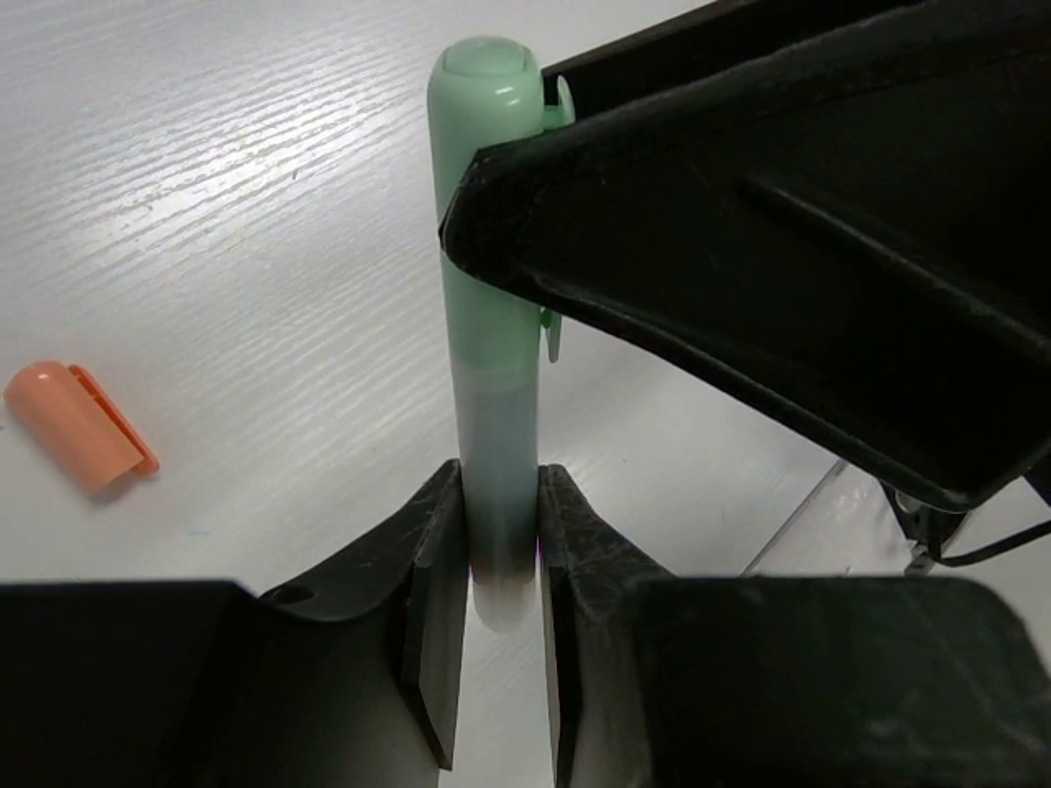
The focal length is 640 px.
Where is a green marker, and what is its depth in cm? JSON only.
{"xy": [486, 86], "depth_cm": 7.8}
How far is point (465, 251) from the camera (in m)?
0.081
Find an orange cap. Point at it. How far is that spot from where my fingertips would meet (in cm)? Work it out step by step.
Where the fingertips would meet: pixel (504, 473), depth ≈ 14.9 cm
Orange cap: pixel (53, 398), depth ≈ 18.2 cm
Ahead = object depth − fingertip depth = 18.2 − 14.9 = 3.3 cm
Right of the fingertips ≈ -13.0 cm
Down from the fingertips ≈ -1.8 cm
Total distance = √(ahead² + right² + down²) = √(3.3² + (-13.0)² + (-1.8)²) = 13.5 cm
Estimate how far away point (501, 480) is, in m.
0.111
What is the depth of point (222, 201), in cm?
22.1
